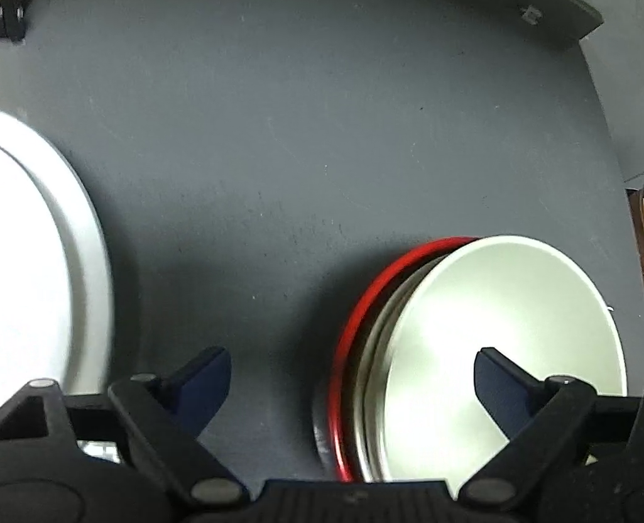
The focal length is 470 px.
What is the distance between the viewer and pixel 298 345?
0.841 feet

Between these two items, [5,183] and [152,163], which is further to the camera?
[152,163]

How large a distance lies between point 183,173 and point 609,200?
1.329 feet

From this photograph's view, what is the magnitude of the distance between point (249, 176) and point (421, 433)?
0.571ft

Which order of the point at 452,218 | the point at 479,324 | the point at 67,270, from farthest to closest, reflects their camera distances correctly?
the point at 452,218 > the point at 479,324 > the point at 67,270

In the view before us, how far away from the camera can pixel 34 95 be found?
234mm

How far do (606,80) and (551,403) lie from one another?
0.705 meters

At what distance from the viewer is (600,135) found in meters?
0.440

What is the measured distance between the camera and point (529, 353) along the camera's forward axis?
21.9 centimetres

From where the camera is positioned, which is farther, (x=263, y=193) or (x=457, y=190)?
(x=457, y=190)

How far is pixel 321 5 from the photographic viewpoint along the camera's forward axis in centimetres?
33.5

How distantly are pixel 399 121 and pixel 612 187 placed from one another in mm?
269

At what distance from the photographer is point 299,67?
0.309m

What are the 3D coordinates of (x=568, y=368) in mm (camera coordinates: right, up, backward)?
(123, -55, -208)

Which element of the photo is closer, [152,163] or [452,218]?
[152,163]

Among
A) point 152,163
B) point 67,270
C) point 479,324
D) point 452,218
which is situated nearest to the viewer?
point 67,270

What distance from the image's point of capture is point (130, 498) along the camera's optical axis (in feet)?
0.193

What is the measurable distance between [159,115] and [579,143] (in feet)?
1.296

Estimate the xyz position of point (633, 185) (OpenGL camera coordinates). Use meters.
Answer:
(0.740, 0.177, -0.927)

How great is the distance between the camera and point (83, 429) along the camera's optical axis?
3.61 inches

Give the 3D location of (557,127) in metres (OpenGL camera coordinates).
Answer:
(0.231, 0.131, -0.407)

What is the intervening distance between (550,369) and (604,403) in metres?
0.142

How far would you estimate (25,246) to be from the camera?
197mm
